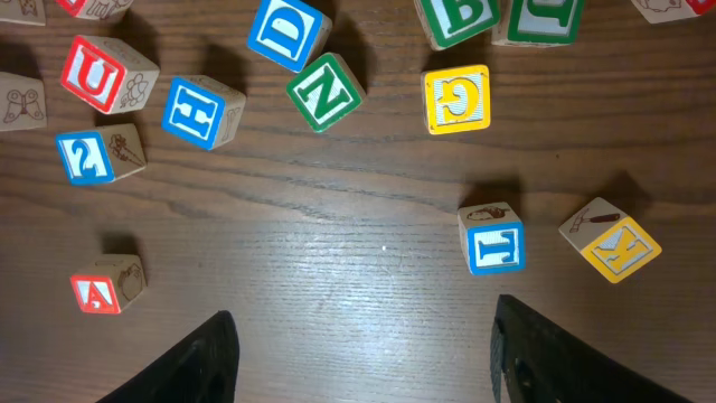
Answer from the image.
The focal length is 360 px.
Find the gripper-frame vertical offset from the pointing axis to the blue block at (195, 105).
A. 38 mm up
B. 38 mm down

A.

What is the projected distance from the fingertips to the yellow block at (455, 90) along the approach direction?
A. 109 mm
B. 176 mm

A.

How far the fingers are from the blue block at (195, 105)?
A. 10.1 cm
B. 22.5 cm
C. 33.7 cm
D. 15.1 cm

D.

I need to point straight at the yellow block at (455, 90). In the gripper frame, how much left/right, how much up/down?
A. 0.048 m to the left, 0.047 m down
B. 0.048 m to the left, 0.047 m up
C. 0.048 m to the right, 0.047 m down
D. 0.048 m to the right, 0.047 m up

D.

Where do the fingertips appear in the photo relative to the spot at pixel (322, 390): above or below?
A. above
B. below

A.

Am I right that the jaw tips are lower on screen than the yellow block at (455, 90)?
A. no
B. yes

B.

